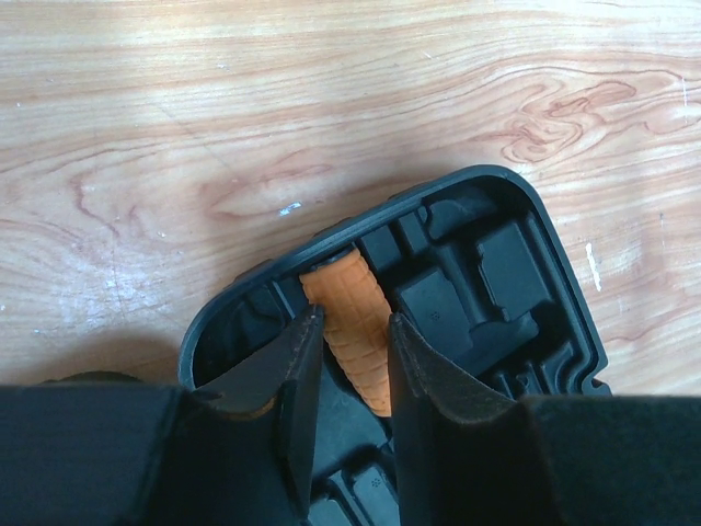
Out of the spot at 37,286 and the spot at 678,215, closest to the camera is the spot at 37,286.
In this image, the depth of the spot at 352,444 is roughly 16.5cm.
In terms of distance to the camera, between the spot at 320,482 and the spot at 410,424 the larger belongs to the spot at 320,482.
The camera sees the spot at 566,41 at a depth of 19.3cm.
The camera is separated from the spot at 514,67 by 18.6cm.
